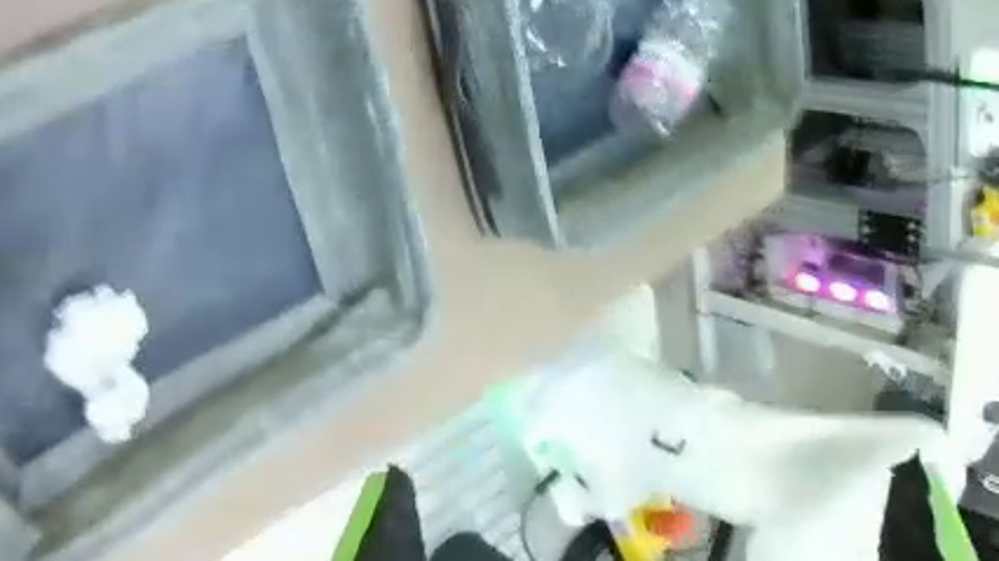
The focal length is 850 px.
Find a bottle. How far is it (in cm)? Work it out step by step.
Location: (660, 85)
Edge pixels: (649, 23), (716, 57)
Size in pixels = √((716 - 649)² + (57 - 23)²) = 75 px
Real size ≈ 5.7 cm
Distance from the camera = focal length × real size / size in pixels = 850 × 5.7 / 75 = 64.6 cm
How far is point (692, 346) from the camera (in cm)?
231.1
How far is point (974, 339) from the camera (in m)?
1.754
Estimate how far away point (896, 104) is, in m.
1.618
